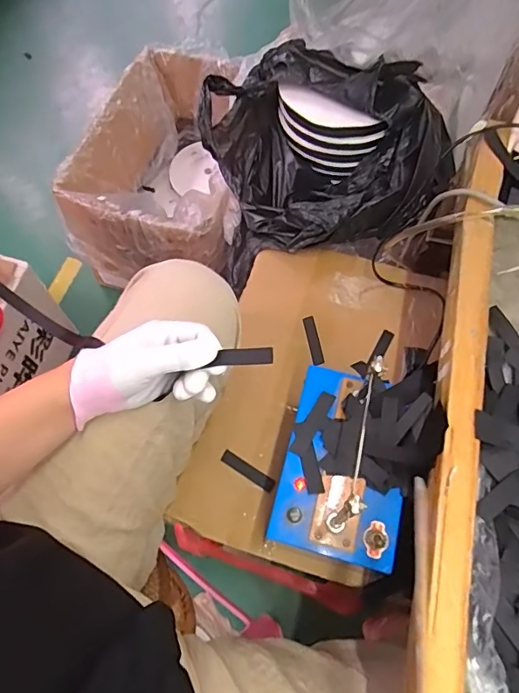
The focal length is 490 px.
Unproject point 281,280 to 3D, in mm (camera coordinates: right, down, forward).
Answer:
(32, -94, 693)

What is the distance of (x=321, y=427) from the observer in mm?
475

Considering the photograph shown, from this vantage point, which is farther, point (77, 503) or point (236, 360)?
point (77, 503)

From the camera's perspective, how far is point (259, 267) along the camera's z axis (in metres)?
0.71

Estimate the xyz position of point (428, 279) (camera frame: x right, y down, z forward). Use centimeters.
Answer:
(23.9, -9.5, 68.8)

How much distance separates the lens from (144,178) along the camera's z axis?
120.9cm

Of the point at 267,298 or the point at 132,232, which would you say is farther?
the point at 132,232

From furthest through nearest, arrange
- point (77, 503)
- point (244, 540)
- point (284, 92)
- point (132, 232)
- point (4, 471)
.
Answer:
point (132, 232) > point (284, 92) > point (244, 540) > point (77, 503) > point (4, 471)

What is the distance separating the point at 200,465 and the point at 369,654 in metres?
0.26

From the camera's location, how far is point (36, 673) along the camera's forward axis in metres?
0.25

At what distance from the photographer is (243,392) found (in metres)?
0.62

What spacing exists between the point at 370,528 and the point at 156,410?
22.4 cm

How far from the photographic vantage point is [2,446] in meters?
0.38

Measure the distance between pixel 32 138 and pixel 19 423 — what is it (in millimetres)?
1453

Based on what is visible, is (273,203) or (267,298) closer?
(267,298)

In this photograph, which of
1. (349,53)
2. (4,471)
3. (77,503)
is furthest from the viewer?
(349,53)

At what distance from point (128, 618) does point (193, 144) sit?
3.953 ft

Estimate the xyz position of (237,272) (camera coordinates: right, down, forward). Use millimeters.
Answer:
(-35, -116, 764)

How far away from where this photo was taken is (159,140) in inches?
47.07

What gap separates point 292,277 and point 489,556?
0.44m

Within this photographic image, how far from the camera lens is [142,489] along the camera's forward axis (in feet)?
1.55

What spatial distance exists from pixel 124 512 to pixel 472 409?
1.069 ft

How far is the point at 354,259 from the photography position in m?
0.72
